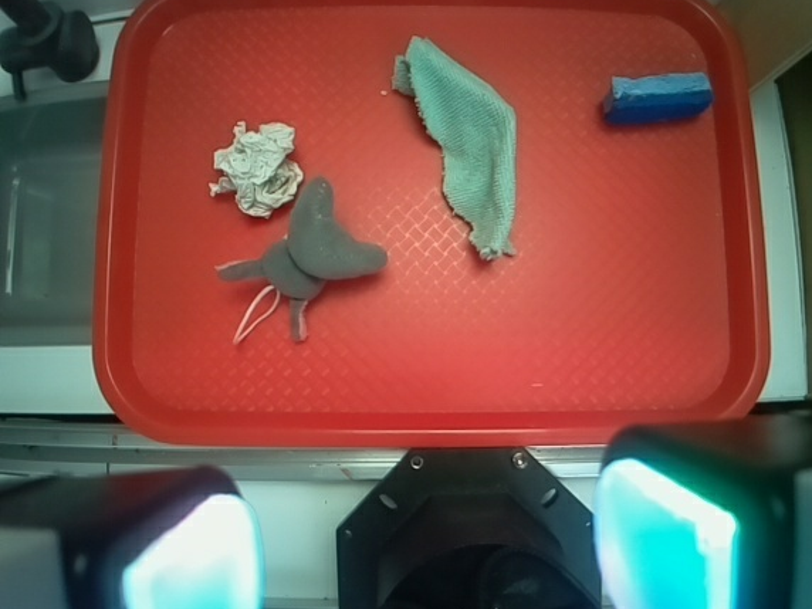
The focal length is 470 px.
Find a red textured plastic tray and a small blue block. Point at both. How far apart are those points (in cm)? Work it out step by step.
Red textured plastic tray: at (596, 322), depth ≈ 28.6 cm
Small blue block: at (657, 98), depth ≈ 27.2 cm
Gap in the image plane ≈ 13.9 cm
Depth gap = 28.6 - 27.2 = 1.4 cm
Distance = √(gap in the image plane² + depth gap²) = √(13.9² + 1.4²) = 14.0 cm
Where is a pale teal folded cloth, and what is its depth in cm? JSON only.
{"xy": [469, 139], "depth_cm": 27.2}
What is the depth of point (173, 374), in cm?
27.7
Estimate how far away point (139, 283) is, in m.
0.280
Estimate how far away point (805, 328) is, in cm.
29.9
